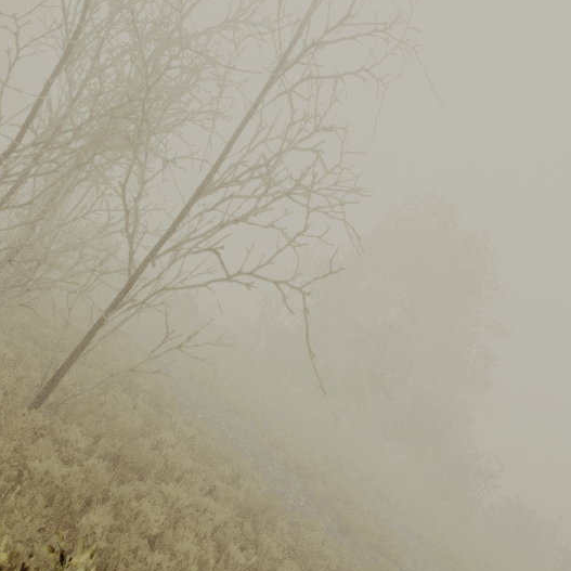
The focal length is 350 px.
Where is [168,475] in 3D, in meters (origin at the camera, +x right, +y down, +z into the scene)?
(-2.80, 4.48, 8.42)

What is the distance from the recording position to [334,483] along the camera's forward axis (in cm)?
1445

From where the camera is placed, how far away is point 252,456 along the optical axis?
13144 millimetres

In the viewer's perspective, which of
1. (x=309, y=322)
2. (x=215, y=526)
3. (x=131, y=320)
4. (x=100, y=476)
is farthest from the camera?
(x=309, y=322)

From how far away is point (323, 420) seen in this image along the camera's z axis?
2715 cm

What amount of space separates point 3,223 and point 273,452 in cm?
1909

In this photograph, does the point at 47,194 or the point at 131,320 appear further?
the point at 131,320

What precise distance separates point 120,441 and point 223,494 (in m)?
2.80

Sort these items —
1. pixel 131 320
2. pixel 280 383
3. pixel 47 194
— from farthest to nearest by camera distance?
pixel 280 383 > pixel 131 320 > pixel 47 194

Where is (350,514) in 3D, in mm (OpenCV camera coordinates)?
(2347, 8329, 13419)

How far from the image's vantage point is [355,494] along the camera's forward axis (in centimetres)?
1592

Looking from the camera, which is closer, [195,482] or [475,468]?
[195,482]

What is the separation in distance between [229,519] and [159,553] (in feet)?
7.22

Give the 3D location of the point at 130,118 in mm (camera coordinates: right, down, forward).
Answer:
(-3049, -3290, 6472)

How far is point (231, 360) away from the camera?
2558 cm

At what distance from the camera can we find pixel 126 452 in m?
7.40

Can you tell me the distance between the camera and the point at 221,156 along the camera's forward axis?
6.94 meters

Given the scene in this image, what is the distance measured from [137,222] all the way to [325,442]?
19401 millimetres

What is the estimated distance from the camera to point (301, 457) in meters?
14.4

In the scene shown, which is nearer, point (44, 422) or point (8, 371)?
point (44, 422)

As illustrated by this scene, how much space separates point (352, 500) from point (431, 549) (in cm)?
479

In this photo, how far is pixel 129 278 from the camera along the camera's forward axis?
6858 mm
